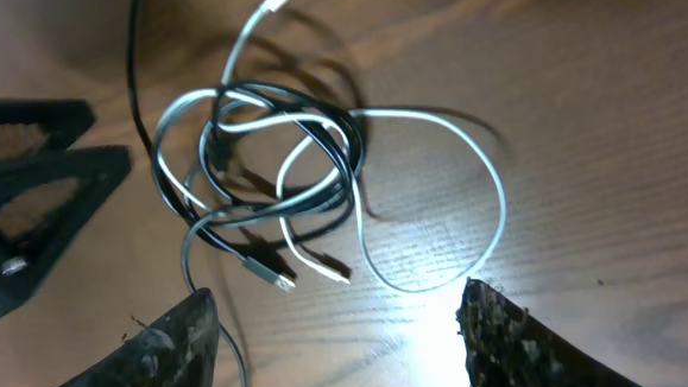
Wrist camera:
Q1. Are the camera and pixel [493, 201] separated by more than 370 mm?
A: Yes B: No
A1. B

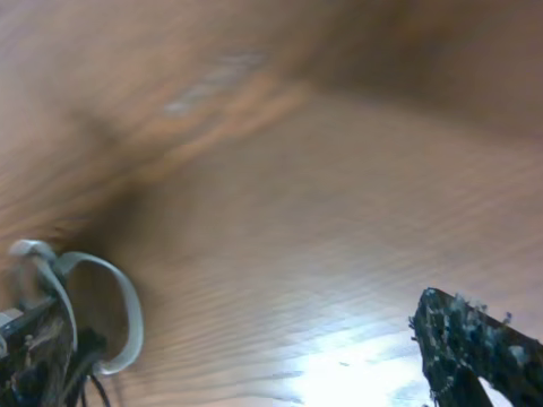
Q2. Are the camera and pixel [491, 201] separated by more than 100 mm?
A: Yes B: No
A2. A

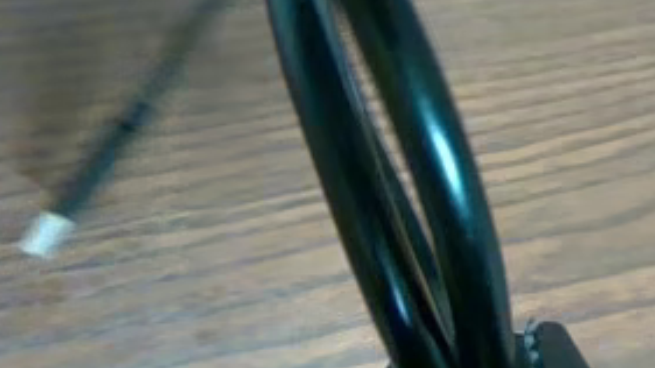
Q3. Are the camera and pixel [329, 366] separated by more than 200 mm?
A: Yes B: No
A3. A

